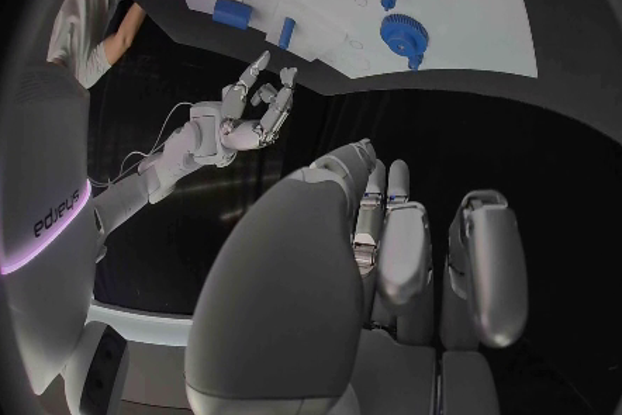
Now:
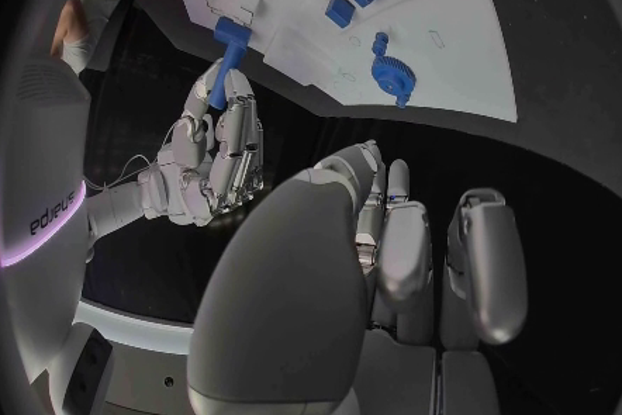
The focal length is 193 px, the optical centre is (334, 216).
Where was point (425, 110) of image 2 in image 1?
[438, 72]
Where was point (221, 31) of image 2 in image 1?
[220, 11]
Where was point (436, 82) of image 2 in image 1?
[451, 37]
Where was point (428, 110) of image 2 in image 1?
[441, 72]
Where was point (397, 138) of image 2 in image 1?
[409, 109]
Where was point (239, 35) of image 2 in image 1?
[239, 14]
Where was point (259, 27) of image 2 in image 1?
[259, 2]
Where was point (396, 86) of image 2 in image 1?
[408, 45]
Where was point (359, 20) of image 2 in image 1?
out of view
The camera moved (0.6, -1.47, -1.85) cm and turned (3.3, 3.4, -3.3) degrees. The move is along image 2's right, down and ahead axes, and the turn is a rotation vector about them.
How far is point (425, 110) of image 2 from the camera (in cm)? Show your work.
Same point in image 1: (438, 72)
Lens distortion: too large to triangulate
Depth by eye ≈ 28.9 cm
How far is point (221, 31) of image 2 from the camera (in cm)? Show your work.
Same point in image 1: (220, 11)
Lens distortion: too large to triangulate
Depth by eye ≈ 21.9 cm
